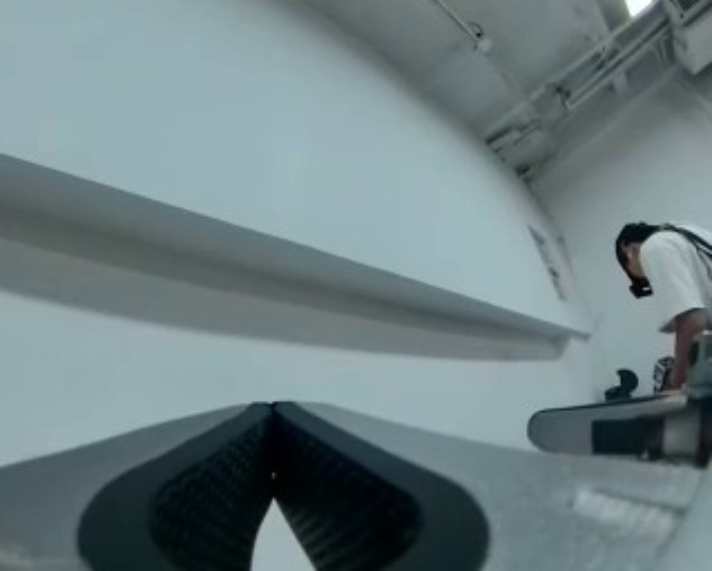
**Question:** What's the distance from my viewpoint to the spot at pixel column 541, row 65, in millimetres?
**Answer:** 2179

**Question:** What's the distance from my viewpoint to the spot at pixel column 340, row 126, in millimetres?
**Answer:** 956

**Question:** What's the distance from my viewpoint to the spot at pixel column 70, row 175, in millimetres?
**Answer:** 339

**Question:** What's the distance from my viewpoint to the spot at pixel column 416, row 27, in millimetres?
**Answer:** 1634

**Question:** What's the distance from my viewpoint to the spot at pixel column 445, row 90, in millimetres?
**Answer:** 2073

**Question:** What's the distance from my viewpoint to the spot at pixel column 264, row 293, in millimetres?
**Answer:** 717

